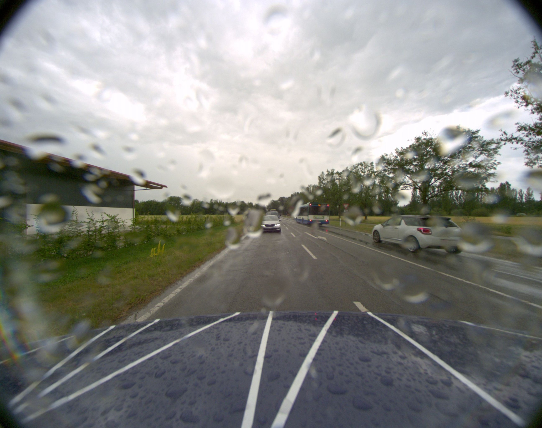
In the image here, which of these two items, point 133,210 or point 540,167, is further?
point 133,210

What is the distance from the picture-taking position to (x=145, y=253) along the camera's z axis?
969 cm

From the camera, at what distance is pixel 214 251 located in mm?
8117

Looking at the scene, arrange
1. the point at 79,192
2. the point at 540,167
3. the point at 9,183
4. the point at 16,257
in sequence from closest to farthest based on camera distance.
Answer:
the point at 16,257 → the point at 540,167 → the point at 9,183 → the point at 79,192

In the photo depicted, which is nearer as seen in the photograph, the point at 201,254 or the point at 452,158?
the point at 201,254

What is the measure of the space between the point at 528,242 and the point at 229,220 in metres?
31.7

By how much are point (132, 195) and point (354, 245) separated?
36.6 meters

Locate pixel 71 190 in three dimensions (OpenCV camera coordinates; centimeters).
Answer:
(-2385, -308, 2266)

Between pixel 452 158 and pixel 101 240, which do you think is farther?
pixel 452 158

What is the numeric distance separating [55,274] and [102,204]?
26949 mm

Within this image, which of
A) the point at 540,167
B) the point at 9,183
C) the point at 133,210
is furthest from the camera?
the point at 133,210

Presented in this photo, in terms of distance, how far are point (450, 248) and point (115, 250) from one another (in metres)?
13.4

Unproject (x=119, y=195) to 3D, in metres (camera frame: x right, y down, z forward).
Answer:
(-23.86, -3.23, 29.70)

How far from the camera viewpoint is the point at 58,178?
69.7ft

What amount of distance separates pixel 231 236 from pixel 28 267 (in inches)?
343

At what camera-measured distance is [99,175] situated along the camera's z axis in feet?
85.1

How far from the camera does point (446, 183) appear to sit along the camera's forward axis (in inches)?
781

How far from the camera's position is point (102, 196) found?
26.8 metres

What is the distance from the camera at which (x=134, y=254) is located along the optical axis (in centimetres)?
935

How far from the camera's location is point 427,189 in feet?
71.2

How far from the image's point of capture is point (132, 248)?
10.3 meters

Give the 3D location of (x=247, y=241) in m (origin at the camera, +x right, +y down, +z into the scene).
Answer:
(-1.51, 1.51, 11.59)

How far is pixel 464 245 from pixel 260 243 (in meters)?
8.22
